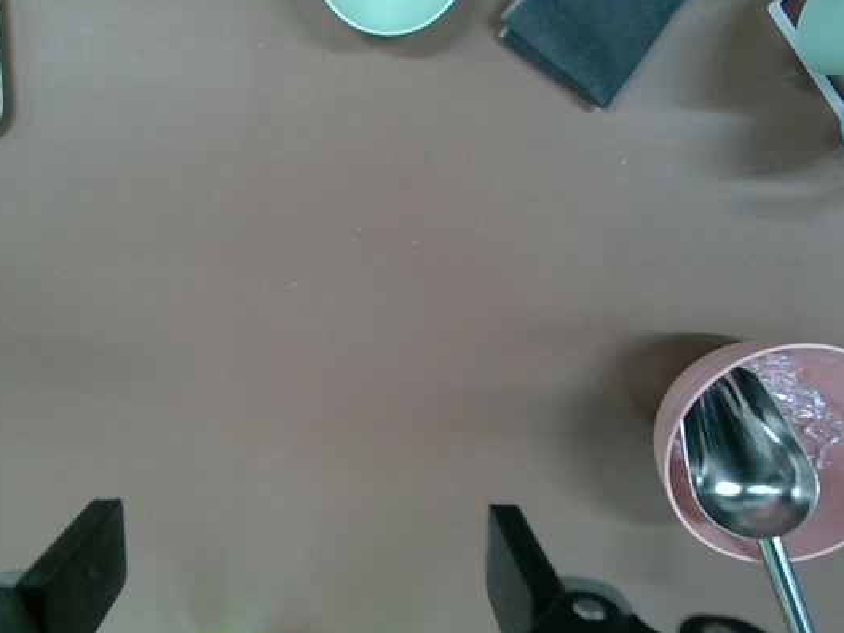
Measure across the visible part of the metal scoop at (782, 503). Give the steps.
Real size ~ 8.0 cm
Edges: (734, 534), (817, 481)
Size in the image = sqrt((817 - 734)**2 + (534 - 481)**2) = 98 px
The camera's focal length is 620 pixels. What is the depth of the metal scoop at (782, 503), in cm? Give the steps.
Depth = focal length * real size / size in the image = 620 * 8.0 / 98 = 50.6 cm
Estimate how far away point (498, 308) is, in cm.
57.4
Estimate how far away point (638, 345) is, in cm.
57.6
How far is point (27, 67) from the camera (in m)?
0.543
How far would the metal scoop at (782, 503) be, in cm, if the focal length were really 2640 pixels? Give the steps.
Depth = focal length * real size / size in the image = 2640 * 8.0 / 98 = 215.5 cm
